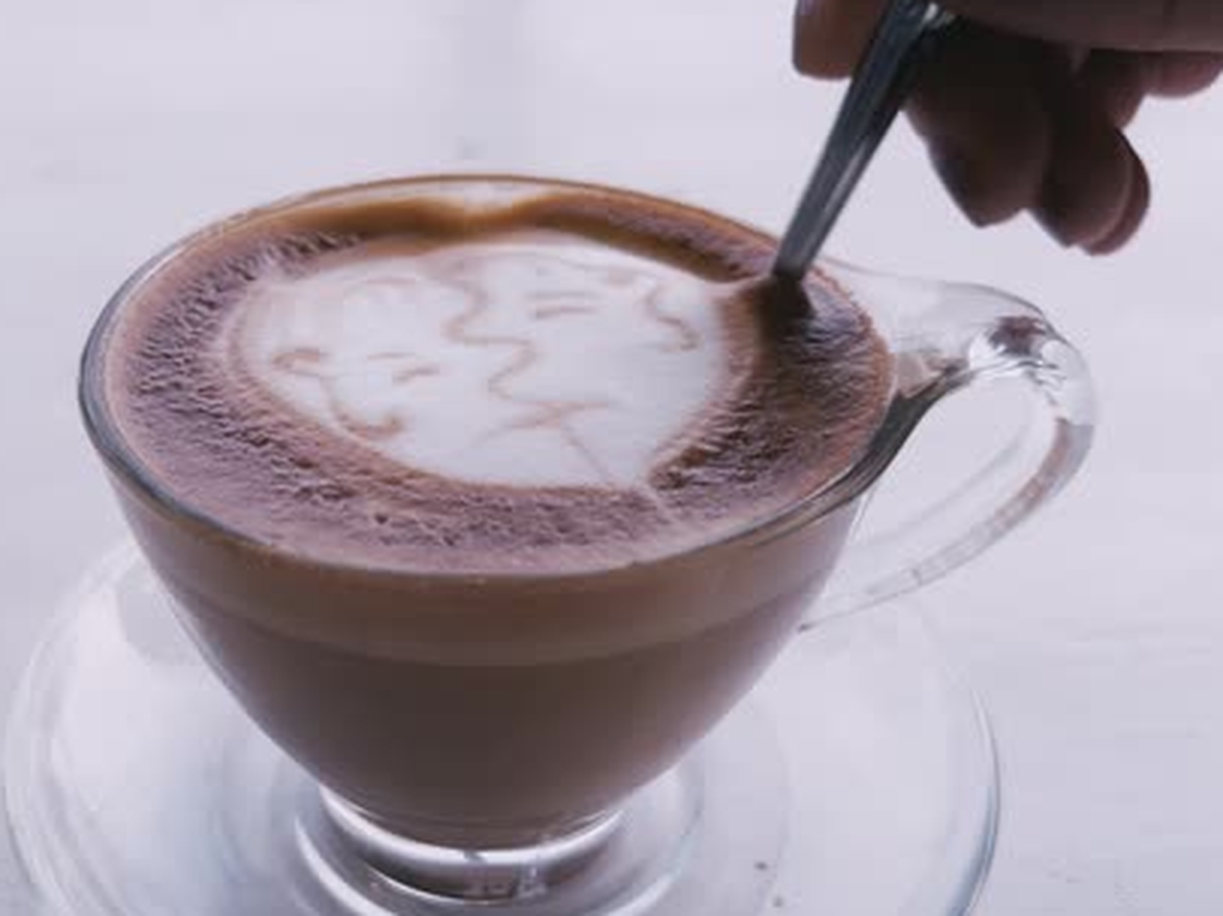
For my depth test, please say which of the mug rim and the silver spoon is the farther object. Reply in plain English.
Measured from the camera, the farther of the mug rim and the silver spoon is the silver spoon.
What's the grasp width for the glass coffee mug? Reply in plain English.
To fit around the glass coffee mug, the fingers should spread 10.0cm.
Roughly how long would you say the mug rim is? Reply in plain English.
At its longest, the mug rim measures roughly 9.3cm.
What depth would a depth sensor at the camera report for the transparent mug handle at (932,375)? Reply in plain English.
Measured from the camera, the transparent mug handle at (932,375) is 31.6cm away.
